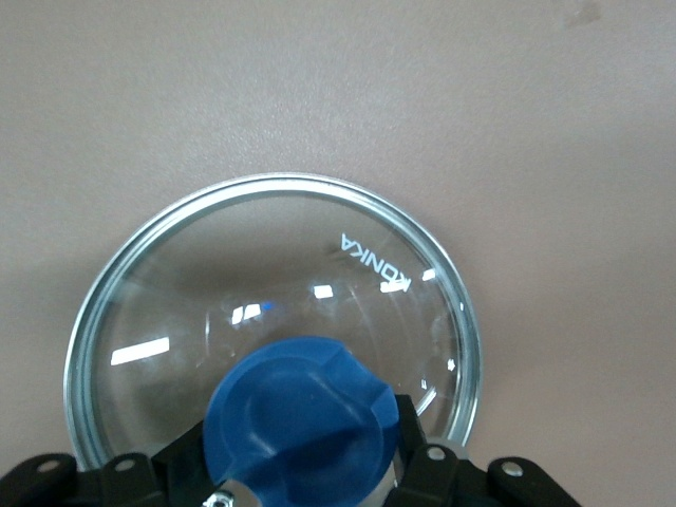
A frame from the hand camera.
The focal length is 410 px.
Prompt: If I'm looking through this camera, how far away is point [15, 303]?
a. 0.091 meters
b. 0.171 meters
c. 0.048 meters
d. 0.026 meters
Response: b

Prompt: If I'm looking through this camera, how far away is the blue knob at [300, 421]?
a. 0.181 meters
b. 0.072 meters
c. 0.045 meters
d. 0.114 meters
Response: d

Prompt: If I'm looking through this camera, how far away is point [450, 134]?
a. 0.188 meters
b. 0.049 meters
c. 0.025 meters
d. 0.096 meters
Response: a

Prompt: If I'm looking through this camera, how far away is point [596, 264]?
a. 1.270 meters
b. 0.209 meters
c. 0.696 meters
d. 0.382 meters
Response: b

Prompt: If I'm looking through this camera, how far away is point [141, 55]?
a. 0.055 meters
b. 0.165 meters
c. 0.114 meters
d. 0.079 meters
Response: b

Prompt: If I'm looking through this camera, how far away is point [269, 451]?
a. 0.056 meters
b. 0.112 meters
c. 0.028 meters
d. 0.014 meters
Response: b

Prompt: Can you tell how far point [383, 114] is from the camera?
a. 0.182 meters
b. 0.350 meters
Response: a

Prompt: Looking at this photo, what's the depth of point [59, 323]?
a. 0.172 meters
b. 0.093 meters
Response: a

